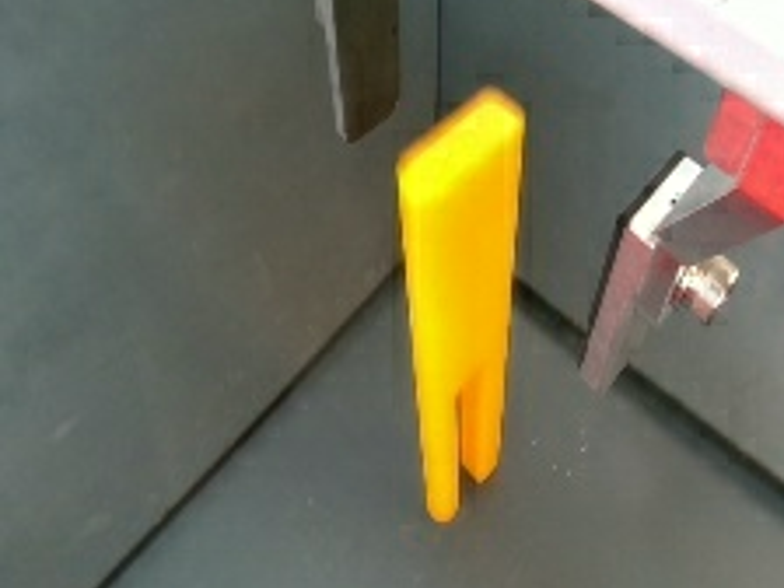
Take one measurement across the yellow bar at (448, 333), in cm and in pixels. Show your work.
Actual size ≈ 14.9 cm
Edge pixels: (435, 519), (464, 107)
Apparent size = sqrt((464 - 435)^2 + (519 - 107)^2) = 413 px
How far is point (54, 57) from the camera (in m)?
0.232
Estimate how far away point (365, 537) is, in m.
0.255
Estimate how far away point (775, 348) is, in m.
0.250
